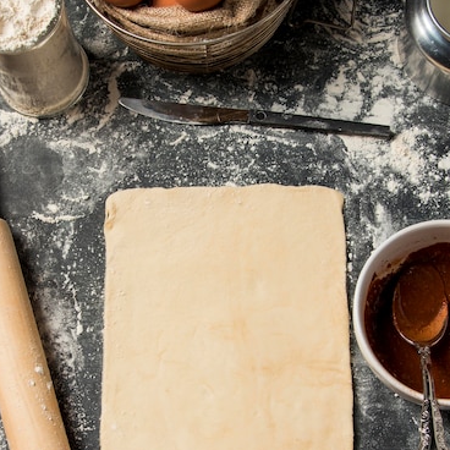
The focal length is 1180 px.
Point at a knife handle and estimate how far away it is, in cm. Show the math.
Position in the image: (318, 124)
Edges: (248, 116), (391, 132)
Apparent span = √((391 - 248)² + (132 - 116)²) = 144 px
Real span ≈ 11.3 cm
Depth = focal length · real span / apparent span = 1180 · 11.3 / 144 = 92.6 cm
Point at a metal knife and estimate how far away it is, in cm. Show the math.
Position in the image: (248, 119)
Edges: (119, 102), (393, 133)
Apparent span = √((393 - 119)² + (133 - 102)²) = 276 px
Real span ≈ 21.8 cm
Depth = focal length · real span / apparent span = 1180 · 21.8 / 276 = 93.2 cm
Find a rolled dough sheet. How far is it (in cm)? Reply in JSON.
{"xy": [226, 372], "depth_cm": 87.7}
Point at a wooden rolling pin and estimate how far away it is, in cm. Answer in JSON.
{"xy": [26, 385], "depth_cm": 85.5}
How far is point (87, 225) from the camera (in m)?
0.927
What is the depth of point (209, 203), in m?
0.911
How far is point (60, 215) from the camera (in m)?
0.931
